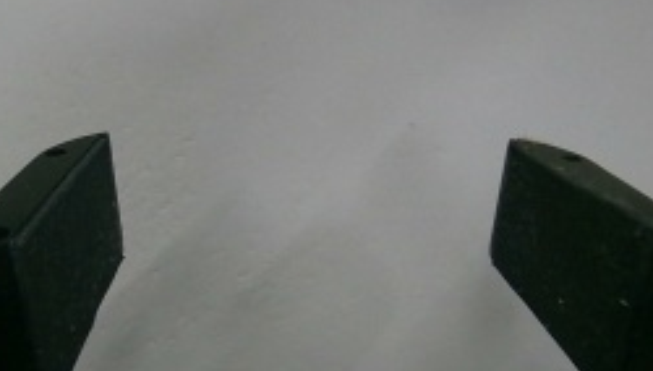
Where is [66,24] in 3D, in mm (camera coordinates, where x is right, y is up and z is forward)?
(-69, 43, 143)

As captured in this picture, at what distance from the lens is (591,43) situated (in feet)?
0.506

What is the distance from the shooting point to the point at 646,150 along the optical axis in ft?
0.471

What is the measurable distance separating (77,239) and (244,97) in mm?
66

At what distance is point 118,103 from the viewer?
0.136 m

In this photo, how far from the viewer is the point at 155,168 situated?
13.0cm

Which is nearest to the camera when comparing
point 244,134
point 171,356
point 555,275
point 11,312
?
point 11,312

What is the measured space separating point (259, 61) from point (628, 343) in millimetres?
101

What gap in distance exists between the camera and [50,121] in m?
0.132

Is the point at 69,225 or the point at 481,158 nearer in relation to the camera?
the point at 69,225

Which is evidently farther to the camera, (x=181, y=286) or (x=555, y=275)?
(x=181, y=286)

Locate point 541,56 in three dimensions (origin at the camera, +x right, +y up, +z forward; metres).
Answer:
(0.055, 0.033, 0.151)

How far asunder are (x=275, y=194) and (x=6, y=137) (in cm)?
6.7

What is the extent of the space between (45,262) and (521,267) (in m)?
0.076

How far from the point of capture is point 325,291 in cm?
12.3

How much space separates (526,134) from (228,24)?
0.262ft

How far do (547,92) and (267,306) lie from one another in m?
0.087

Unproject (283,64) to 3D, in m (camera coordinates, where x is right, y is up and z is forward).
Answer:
(-0.011, 0.031, 0.144)

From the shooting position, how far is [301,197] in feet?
0.428

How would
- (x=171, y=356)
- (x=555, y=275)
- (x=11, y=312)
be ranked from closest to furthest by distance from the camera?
(x=11, y=312), (x=555, y=275), (x=171, y=356)

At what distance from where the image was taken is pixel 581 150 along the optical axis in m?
0.142

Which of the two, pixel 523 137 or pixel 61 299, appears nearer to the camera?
pixel 61 299

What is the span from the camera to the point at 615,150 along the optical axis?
0.143 m
